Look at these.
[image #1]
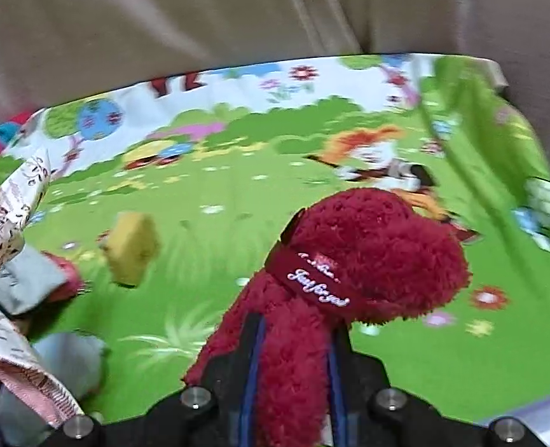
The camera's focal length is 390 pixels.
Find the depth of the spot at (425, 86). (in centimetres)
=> Estimated at 53.0 centimeters.
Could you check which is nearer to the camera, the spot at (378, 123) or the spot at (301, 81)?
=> That's the spot at (378, 123).
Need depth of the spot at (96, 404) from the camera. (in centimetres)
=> About 26.6 centimeters from the camera.
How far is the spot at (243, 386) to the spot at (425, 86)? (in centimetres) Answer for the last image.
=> Estimated: 55.7 centimeters.
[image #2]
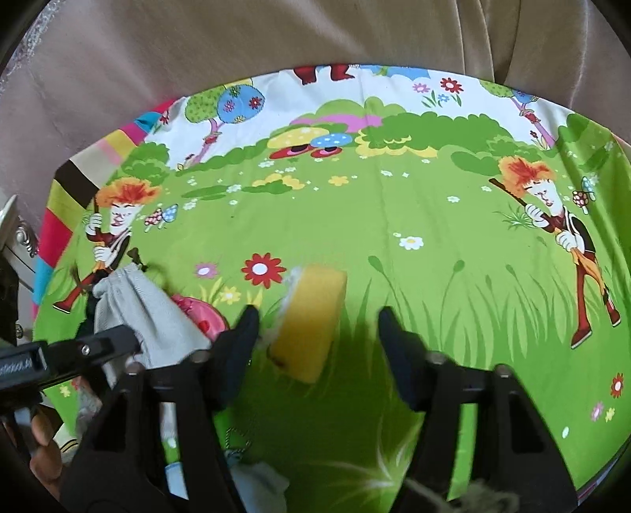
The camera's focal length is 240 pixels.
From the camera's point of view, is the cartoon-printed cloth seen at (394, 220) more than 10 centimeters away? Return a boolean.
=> true
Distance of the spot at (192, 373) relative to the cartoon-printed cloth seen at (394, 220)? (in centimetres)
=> Around 19.1 centimeters.
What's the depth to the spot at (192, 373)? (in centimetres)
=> 6.5 centimeters, roughly.
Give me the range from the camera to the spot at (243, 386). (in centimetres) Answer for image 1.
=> 8.5 centimeters.
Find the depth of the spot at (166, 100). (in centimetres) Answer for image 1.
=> It's about 66.7 centimeters away.
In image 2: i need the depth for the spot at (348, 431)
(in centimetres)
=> That's 11.9 centimeters.
